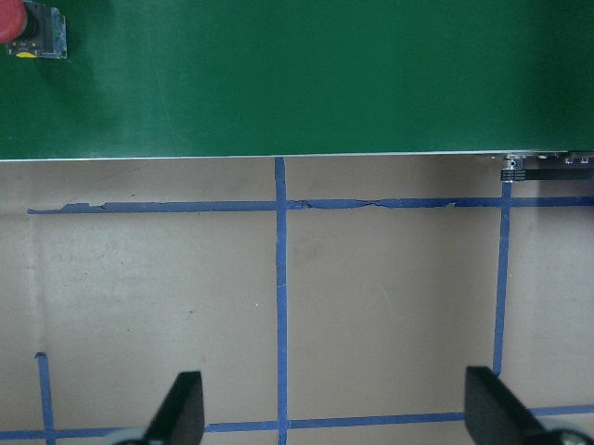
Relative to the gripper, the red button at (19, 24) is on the left.
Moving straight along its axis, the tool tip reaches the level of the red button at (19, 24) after 15.7 cm.
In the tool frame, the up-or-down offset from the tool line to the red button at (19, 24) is 17.9 cm up.
